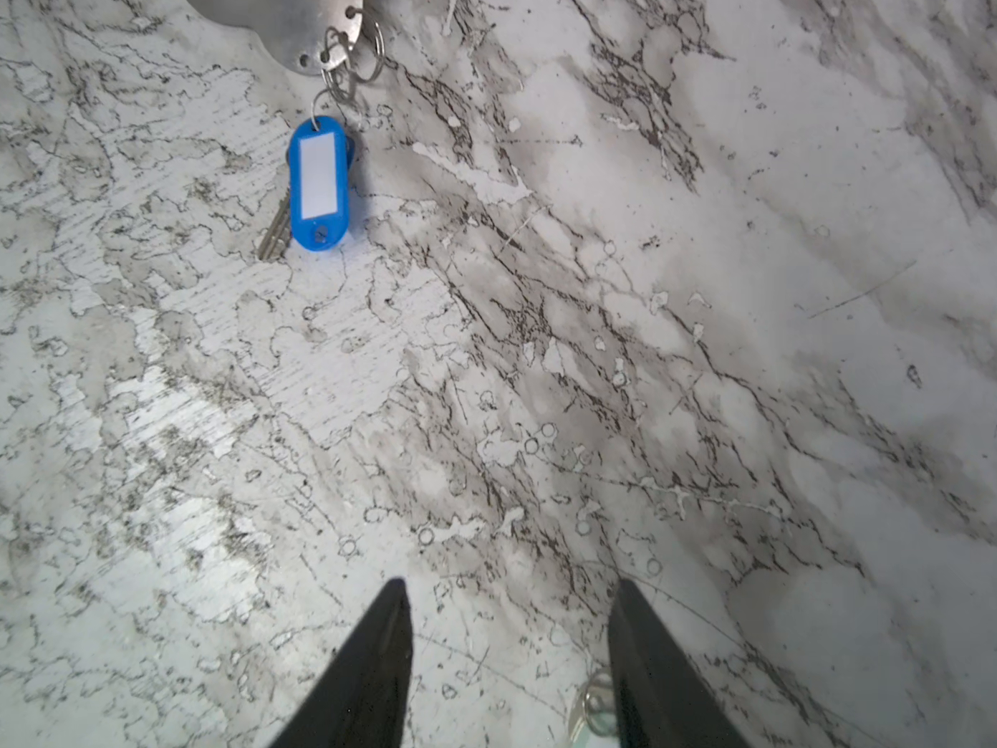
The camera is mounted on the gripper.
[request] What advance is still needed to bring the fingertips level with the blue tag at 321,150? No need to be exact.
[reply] roughly 0.12m
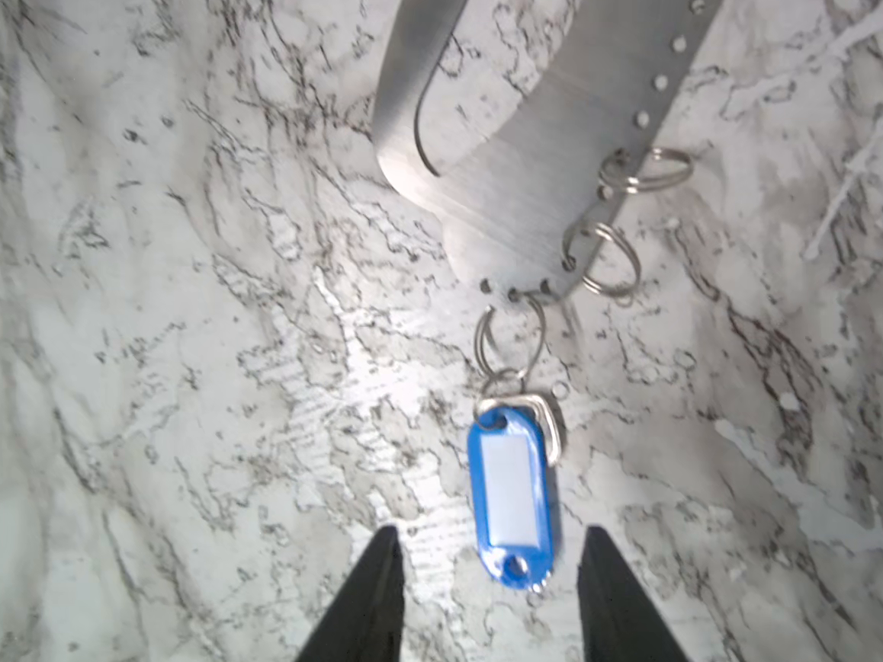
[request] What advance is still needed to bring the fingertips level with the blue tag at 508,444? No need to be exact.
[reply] roughly 0.05m
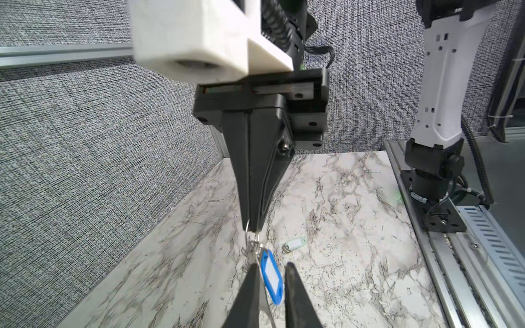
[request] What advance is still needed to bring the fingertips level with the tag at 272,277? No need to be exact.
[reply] roughly 0.03m
